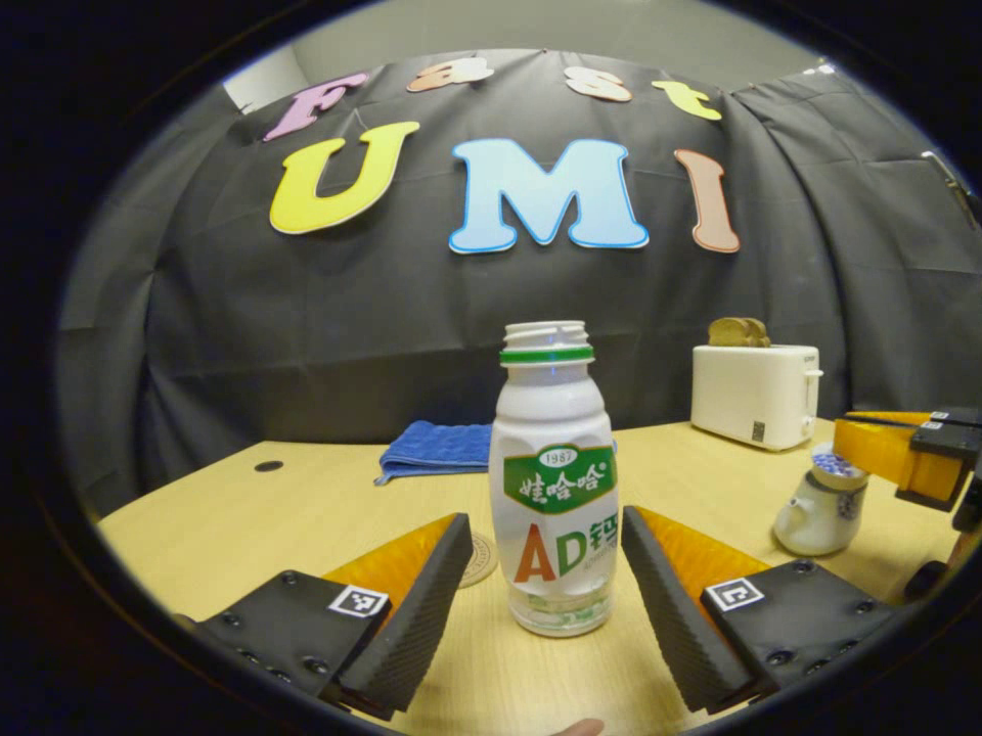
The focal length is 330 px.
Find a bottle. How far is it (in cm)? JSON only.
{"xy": [553, 480], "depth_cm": 11.4}
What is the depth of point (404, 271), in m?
0.530
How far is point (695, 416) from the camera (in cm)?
54.9
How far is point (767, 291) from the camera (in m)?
0.625
